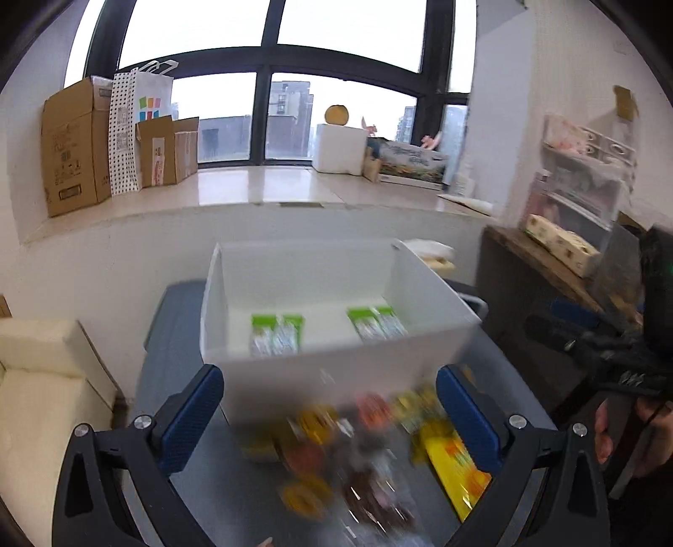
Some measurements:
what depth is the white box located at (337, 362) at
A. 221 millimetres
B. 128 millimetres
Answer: A.
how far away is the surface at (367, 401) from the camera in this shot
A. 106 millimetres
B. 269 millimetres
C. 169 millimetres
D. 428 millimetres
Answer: B.
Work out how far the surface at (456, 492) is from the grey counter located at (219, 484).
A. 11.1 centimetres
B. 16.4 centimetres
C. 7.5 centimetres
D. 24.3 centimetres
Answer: D.
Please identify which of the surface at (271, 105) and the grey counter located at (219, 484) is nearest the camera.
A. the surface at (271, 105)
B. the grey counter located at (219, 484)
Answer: B.
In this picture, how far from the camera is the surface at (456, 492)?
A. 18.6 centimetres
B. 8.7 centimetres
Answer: A.
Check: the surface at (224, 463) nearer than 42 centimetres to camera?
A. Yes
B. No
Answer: A.
